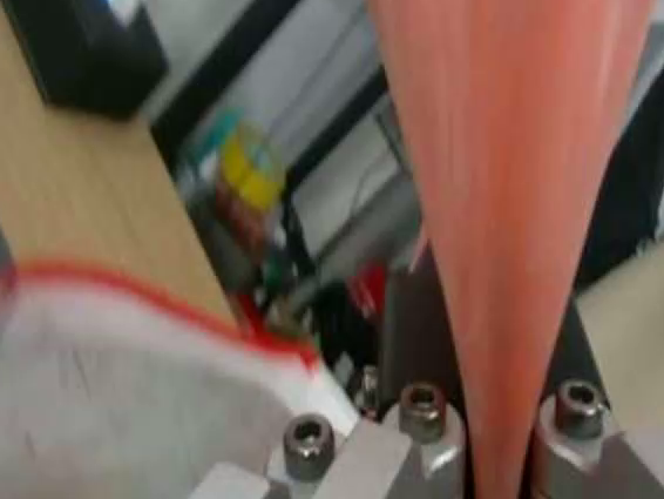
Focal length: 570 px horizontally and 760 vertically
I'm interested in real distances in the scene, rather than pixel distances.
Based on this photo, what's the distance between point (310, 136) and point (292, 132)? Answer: Around 3.3 inches.
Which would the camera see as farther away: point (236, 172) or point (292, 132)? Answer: Point (292, 132).
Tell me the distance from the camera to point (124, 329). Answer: Around 10.5 inches.
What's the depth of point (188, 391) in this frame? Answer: Around 12.2 inches.
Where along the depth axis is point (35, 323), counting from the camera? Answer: Around 9.5 inches.
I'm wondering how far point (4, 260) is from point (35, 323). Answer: Around 14.4 inches.
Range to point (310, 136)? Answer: Around 57.4 inches.
